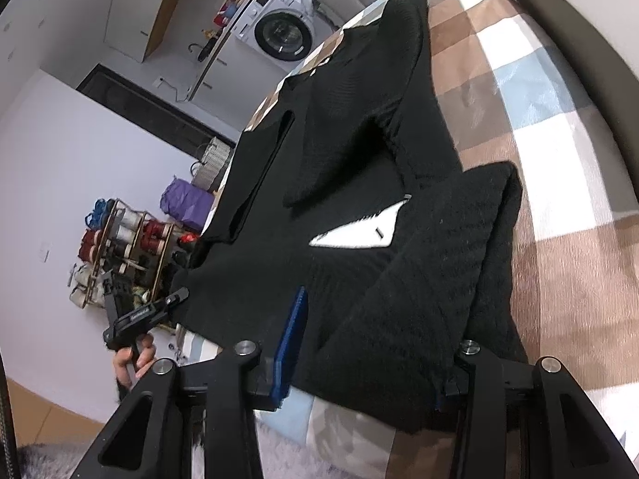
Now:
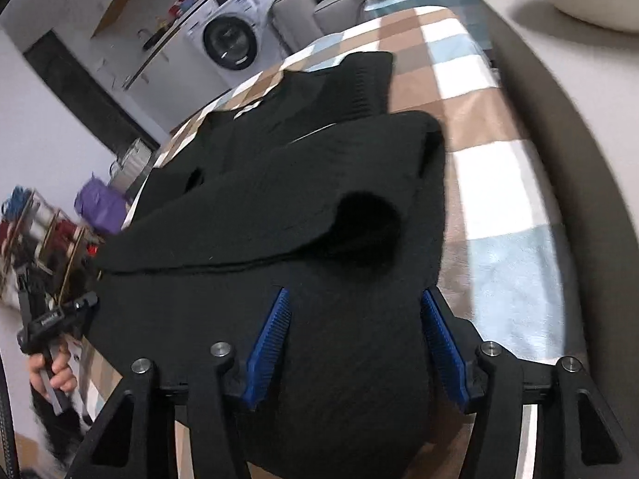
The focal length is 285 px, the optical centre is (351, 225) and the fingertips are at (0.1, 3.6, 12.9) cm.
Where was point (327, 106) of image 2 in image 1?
[386, 37]
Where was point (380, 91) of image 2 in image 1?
[421, 17]
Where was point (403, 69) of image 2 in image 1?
[435, 3]
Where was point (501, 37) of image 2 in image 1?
out of view
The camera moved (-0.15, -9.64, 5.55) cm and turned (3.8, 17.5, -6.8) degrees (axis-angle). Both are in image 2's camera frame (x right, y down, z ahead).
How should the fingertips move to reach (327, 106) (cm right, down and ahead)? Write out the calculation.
Same point in image 1: (386, 37)
Lens distortion: too large to triangulate
Depth ≈ 24.4 cm
Right of the camera ≈ -2.2 cm
Down from the camera ≈ -11.0 cm
From the fingertips = (right, down, depth) - fingertips = (-2.2, -11.0, 24.4) - (0.1, 3.6, 12.9) = (-2.3, -14.6, 11.5) cm
Would the fingertips close on that exact spot? no
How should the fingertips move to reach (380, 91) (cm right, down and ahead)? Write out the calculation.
Same point in image 1: (421, 17)
Lens distortion: too large to triangulate
Depth ≈ 22.6 cm
Right of the camera ≈ 2.5 cm
Down from the camera ≈ -11.7 cm
From the fingertips = (right, down, depth) - fingertips = (2.5, -11.7, 22.6) - (0.1, 3.6, 12.9) = (2.4, -15.3, 9.7) cm
Would the fingertips close on that exact spot? no
